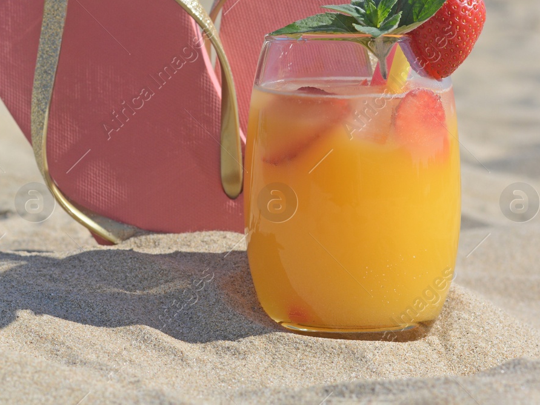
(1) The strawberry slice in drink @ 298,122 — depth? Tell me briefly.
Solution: The strawberry slice in drink @ 298,122 lies at roughly 379 mm from the camera.
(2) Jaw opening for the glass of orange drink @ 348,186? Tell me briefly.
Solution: The width of the glass of orange drink @ 348,186 is 74 mm.
